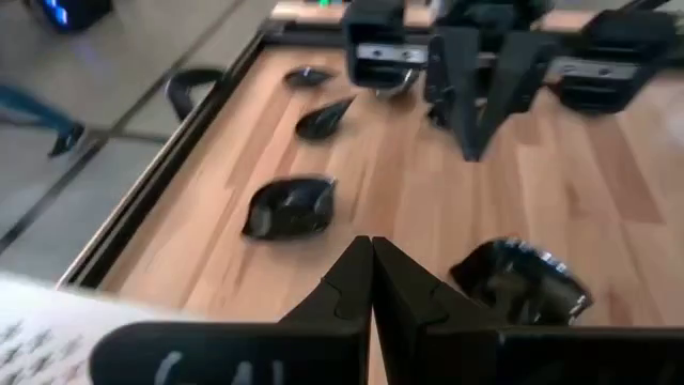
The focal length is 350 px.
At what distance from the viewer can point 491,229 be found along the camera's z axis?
35.4 centimetres

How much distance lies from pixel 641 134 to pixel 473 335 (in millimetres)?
533

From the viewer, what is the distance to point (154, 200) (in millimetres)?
404

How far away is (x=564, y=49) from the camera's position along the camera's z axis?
0.695ft

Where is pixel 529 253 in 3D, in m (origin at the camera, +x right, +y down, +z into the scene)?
(0.162, 0.052, 0.302)

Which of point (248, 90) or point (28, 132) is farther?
point (28, 132)

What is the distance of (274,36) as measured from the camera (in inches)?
24.55

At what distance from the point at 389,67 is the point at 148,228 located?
1.012 feet

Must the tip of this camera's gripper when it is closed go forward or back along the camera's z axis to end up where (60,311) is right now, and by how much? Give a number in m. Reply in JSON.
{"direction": "forward", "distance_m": 0.047}

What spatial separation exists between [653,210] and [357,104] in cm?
36.9

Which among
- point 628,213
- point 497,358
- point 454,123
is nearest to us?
point 497,358

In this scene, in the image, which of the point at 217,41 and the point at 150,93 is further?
the point at 217,41

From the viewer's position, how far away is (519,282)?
0.288 m

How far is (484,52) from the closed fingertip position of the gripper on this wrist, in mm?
183

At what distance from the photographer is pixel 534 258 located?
298 mm

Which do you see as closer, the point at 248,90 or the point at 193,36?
the point at 248,90

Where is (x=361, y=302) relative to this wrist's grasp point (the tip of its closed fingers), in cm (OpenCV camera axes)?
(-0.7, 0.1, -4.5)

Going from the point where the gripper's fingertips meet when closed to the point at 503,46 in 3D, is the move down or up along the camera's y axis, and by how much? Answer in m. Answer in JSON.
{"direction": "up", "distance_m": 0.107}

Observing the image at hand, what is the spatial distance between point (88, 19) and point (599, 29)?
381.5cm

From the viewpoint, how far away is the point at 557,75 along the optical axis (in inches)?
8.94

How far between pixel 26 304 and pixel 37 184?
81.70 inches

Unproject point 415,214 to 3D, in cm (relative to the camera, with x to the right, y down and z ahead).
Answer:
(7.6, 2.1, 37.2)

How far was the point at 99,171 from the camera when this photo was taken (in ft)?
5.728

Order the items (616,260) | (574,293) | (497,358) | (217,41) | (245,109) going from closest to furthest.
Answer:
(497,358)
(574,293)
(616,260)
(245,109)
(217,41)

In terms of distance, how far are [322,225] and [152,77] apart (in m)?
2.500

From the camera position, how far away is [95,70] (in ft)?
7.981

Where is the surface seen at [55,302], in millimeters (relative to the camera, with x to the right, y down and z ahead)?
(-135, 50, 160)
